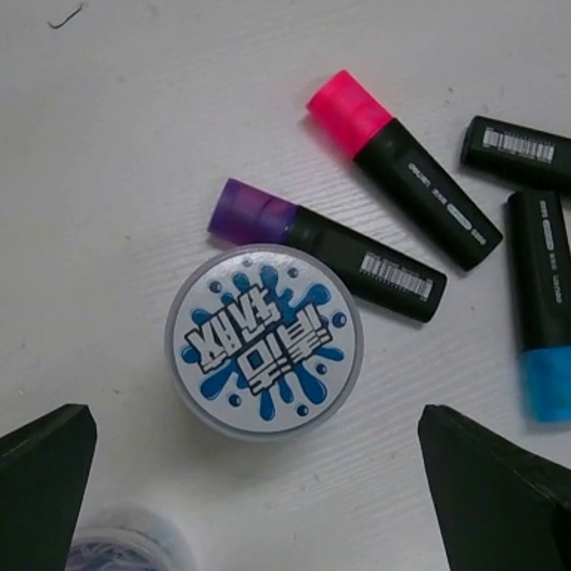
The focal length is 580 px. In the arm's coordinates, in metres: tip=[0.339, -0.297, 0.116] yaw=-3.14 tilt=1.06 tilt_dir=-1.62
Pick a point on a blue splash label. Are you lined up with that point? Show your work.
Blue splash label: pixel (265, 330)
Where the gripper would land if lowered vertically: (249, 423)
Offset right in the image ≈ 0.005 m
Offset up in the image ≈ 0.029 m
Image right, in the arm's axes = (cos(yaw), sin(yaw)) = (cos(-3.14), sin(-3.14)) = (-1.000, -0.002)
Image up, in the arm's axes = (-sin(yaw), cos(yaw)) = (0.002, -1.000)
Move = offset right * image right + offset up * image up = 0.005 * (-1.000, -0.002) + 0.029 * (0.002, -1.000) = (-0.005, -0.029) m
New position = tip + move = (0.339, -0.297) + (-0.005, -0.029) = (0.334, -0.326) m
Length of the move = sqrt((-0.005)^2 + (-0.029)^2) = 0.029 m
Lined up (within 0.02 m)? 0.029 >= 0.02, so no
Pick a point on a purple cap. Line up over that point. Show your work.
Purple cap: pixel (249, 217)
Where the gripper would land if lowered vertically: (249, 423)
Offset right in the image ≈ 0.001 m
Offset up in the image ≈ 0.088 m
Image right, in the arm's axes = (cos(yaw), sin(yaw)) = (cos(-3.14), sin(-3.14)) = (-1.000, -0.002)
Image up, in the arm's axes = (-sin(yaw), cos(yaw)) = (0.002, -1.000)
Move = offset right * image right + offset up * image up = 0.001 * (-1.000, -0.002) + 0.088 * (0.002, -1.000) = (-0.001, -0.088) m
New position = tip + move = (0.339, -0.297) + (-0.001, -0.088) = (0.338, -0.385) m
Length of the move = sqrt((-0.001)^2 + (-0.088)^2) = 0.088 m
Lined up to begin with (within 0.02 m)? 0.088 >= 0.02, so no
